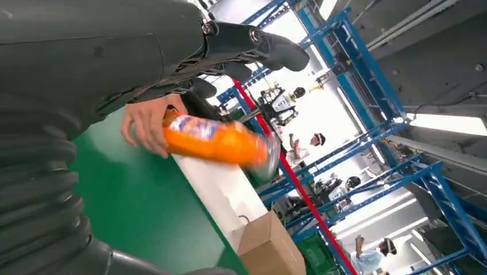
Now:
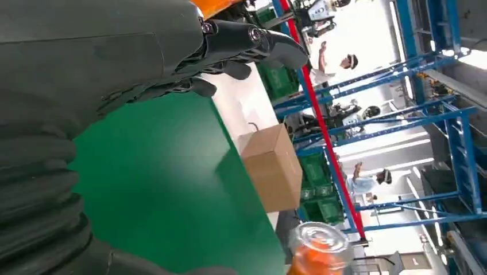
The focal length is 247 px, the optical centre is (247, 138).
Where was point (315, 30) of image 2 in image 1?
[281, 120]
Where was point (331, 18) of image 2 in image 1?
[293, 108]
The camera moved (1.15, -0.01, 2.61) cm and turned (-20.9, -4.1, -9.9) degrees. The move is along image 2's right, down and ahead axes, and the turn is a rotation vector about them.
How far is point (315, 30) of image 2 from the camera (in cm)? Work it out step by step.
In image 1: (281, 120)
Lens distortion: small
With the camera's turn undone = (281, 120) rotated by (20.9, 4.1, 9.9) degrees = (315, 31)
Disparity in y = 31 - 30 = 1 px, too small to triangulate
Estimated depth ≈ 358.1 cm
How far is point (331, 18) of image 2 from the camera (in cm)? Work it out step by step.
In image 1: (293, 108)
Lens distortion: small
With the camera's turn undone = (293, 108) rotated by (20.9, 4.1, 9.9) degrees = (332, 18)
Disparity in x = 332 - 331 = 1 px, too small to triangulate
Estimated depth ≈ 340.7 cm
